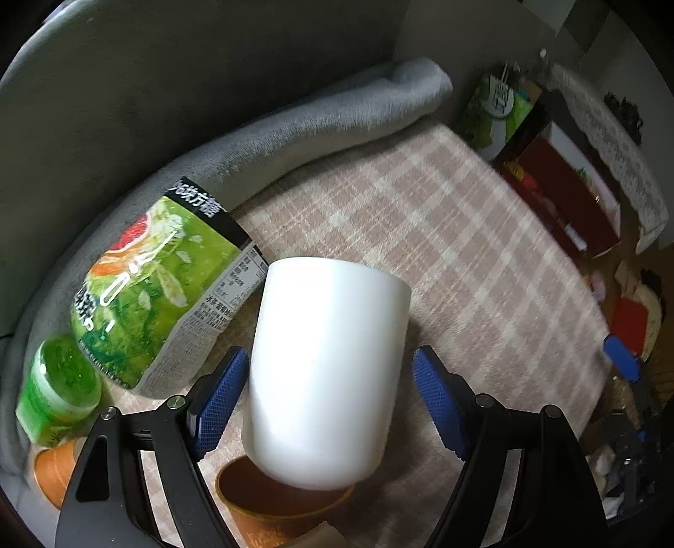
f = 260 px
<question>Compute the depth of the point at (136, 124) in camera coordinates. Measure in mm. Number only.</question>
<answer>108</answer>
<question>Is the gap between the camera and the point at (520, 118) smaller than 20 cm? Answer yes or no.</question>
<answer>No.</answer>
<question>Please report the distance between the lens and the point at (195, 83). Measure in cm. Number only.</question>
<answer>11.7</answer>
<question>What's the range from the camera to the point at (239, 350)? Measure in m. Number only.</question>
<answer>0.108</answer>
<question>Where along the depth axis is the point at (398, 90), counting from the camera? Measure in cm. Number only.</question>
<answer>18.1</answer>
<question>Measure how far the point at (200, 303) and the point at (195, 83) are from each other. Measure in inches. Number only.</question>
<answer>5.7</answer>
